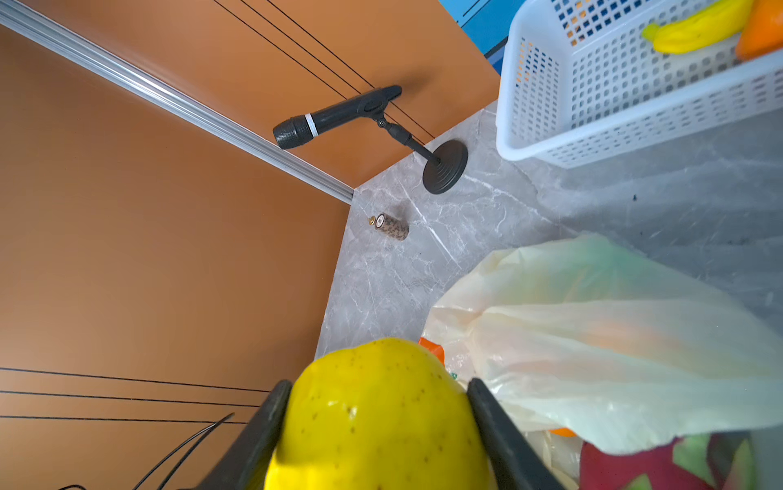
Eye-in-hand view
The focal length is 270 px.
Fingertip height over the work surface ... 0.298 m
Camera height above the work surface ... 0.364 m
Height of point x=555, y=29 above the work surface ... 0.055 m
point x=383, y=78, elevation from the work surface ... 0.177 m
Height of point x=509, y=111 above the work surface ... 0.100 m
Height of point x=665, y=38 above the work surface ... 0.033 m
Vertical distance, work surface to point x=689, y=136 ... 0.000 m
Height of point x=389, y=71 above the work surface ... 0.176 m
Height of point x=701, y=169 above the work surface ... 0.000 m
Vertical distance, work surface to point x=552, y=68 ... 0.035 m
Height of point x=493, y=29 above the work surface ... 0.100 m
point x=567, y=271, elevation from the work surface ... 0.074 m
